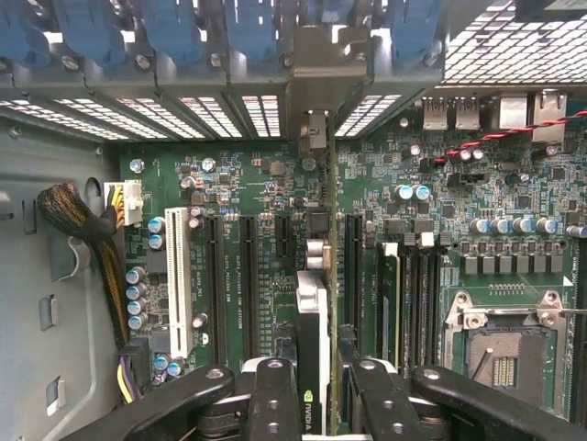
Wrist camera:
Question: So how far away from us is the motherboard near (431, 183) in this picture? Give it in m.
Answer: It's 0.214 m away.

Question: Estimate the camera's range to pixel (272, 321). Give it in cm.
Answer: The depth is 21.9 cm.

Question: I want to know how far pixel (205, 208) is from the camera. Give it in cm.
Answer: About 21.2 cm from the camera.

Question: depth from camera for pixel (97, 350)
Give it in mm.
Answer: About 196 mm from the camera.

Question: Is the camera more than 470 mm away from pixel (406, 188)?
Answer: no

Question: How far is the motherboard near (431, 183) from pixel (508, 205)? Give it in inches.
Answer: It's about 1.9 in.

